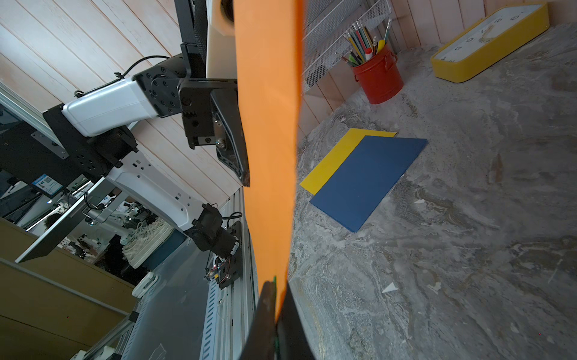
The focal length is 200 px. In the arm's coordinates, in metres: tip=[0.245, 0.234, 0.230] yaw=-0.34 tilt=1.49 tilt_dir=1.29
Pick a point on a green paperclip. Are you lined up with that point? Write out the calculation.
Green paperclip: pixel (277, 344)
Spot straight below the gripper: below the picture
Error right in the picture ≈ 0.010 m
Error up in the picture ≈ -0.025 m, after correcting for the viewing angle (in raw pixels, the point is above the landing spot)
Picture right, in the arm's axes = (cos(yaw), sin(yaw)) = (cos(-0.34), sin(-0.34)) = (0.943, -0.333)
Picture up, in the arm's axes = (-sin(yaw), cos(yaw)) = (0.333, 0.943)
Move = error right · picture right + error up · picture up = 0.010 · (0.943, -0.333) + (-0.025) · (0.333, 0.943) = (0.001, -0.027) m
New position = tip + move = (0.245, 0.234) + (0.001, -0.027) = (0.246, 0.207) m
Distance to move = √(0.001² + (-0.027)²) = 0.027 m
Lined up (within 0.02 m)? 0.027 ≥ 0.02, so no
